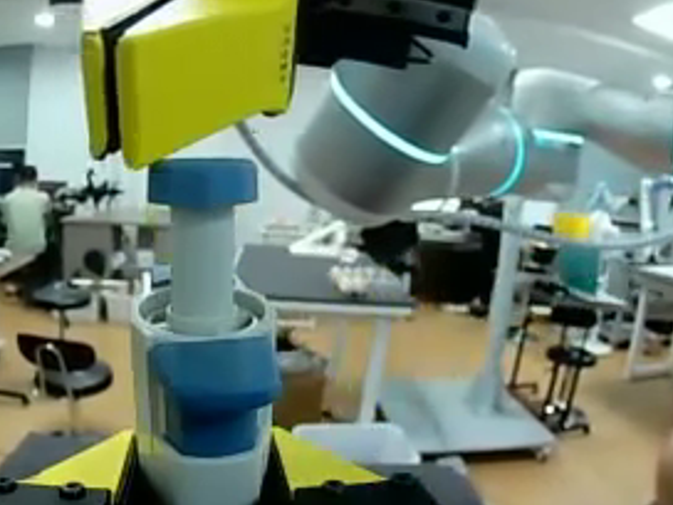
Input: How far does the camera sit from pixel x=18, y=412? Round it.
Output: 2.08 m
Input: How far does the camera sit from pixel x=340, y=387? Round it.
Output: 2.93 m
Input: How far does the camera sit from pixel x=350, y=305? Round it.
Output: 1.83 m
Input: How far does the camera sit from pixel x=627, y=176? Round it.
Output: 5.80 m
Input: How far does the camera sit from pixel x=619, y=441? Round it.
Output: 2.44 m
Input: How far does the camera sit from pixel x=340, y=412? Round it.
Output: 2.62 m
